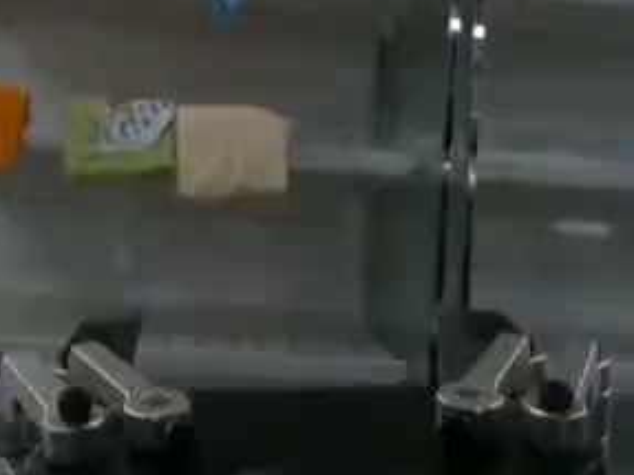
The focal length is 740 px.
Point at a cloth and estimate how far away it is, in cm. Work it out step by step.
Position in the image: (233, 138)
Edge pixels: (177, 152), (288, 152)
Size in the image = 288 - 177 = 111 px
Actual size: about 18.8 cm
Depth = focal length * actual size / size in the image = 740 * 18.8 / 111 = 125.3 cm
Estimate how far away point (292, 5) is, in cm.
146.6
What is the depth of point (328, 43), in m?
1.666
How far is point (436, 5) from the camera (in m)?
1.253
